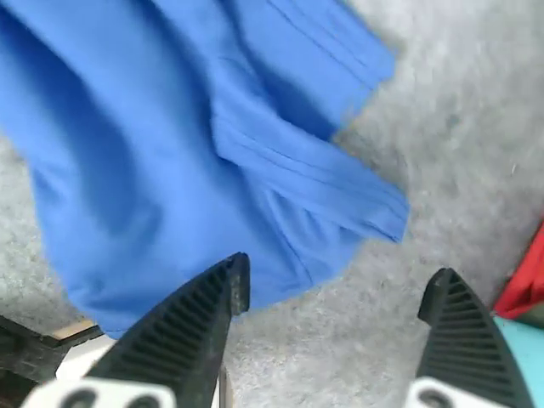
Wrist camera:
Operator: The spot at column 415, row 227 and the spot at column 311, row 251: distance in mm? Return JSON.
Robot: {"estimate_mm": 58}
Operator: Along the viewing direction, how far away is the spot at column 167, row 25 in mm? Return JSON.
Robot: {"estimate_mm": 171}
Operator: I'd like the distance from the camera to the spot at column 531, row 150. I need it in mm. Return JSON.
Robot: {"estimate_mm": 192}
Operator: Range to the spot at column 415, row 227 in mm? Return JSON.
Robot: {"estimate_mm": 211}
Operator: Please tell me the depth of the spot at column 322, row 133 as seen from the camera. I need it in mm. Return JSON.
Robot: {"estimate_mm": 190}
Operator: Identify whichever of the spot at column 149, row 369 and the spot at column 193, row 260 lies farther from the camera. Return JSON.
Robot: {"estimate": "spot at column 193, row 260"}
Operator: How far is the spot at column 311, row 251 from me, looking through this camera in mm? Return JSON.
Robot: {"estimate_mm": 215}
Operator: Straight-line distance, the spot at column 149, row 369 to the spot at column 167, row 25 in mm? Return JSON.
Robot: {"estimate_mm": 147}
